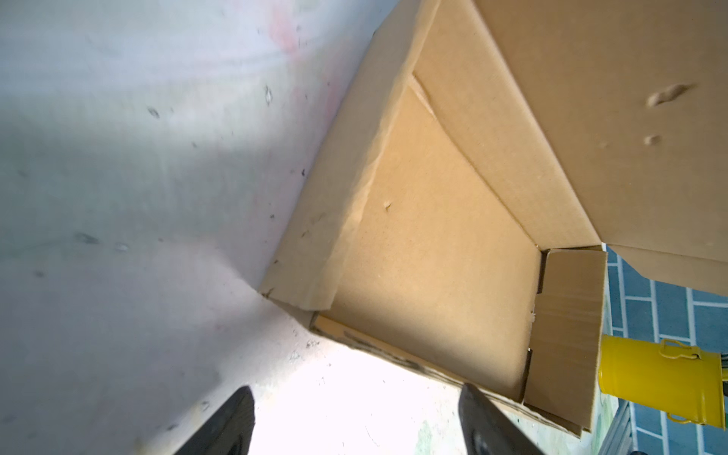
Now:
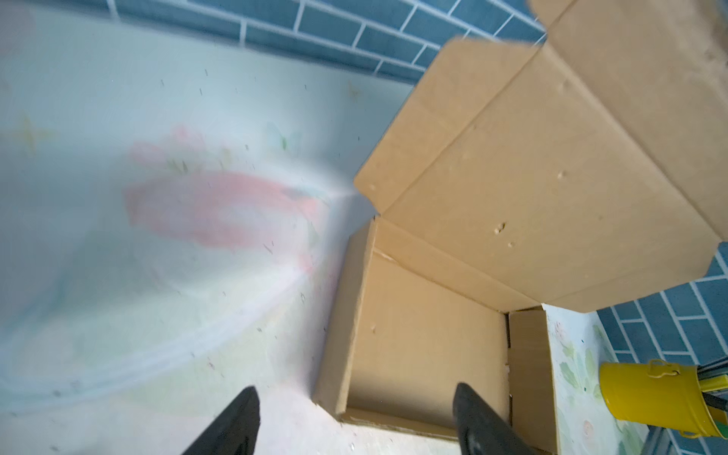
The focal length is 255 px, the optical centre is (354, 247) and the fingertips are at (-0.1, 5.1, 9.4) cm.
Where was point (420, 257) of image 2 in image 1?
[482, 113]
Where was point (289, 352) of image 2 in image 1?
[221, 187]
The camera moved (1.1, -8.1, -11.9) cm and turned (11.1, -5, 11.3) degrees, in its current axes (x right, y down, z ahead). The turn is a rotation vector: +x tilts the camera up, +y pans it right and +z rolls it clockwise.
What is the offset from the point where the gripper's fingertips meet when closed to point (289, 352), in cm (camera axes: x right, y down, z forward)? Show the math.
Same point in image 1: (221, 187)
Lens distortion: small, but non-square pixels can throw off triangulation
Depth by eye ~ 23.3 cm
Right of the camera ~ -5.9 cm
Down from the camera ~ 8.9 cm
From the fingertips = (right, down, depth) - fingertips = (-5.9, 8.9, 23.3) - (-0.1, 5.1, 9.4) = (-5.8, 3.8, 13.9) cm
Would the fingertips close on that exact spot? no
